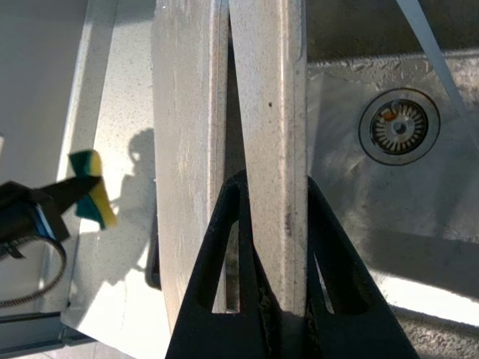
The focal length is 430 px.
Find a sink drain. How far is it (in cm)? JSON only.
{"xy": [399, 124], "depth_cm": 63.7}
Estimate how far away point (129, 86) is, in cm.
67.6
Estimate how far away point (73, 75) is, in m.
0.688
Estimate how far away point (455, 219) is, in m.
0.578
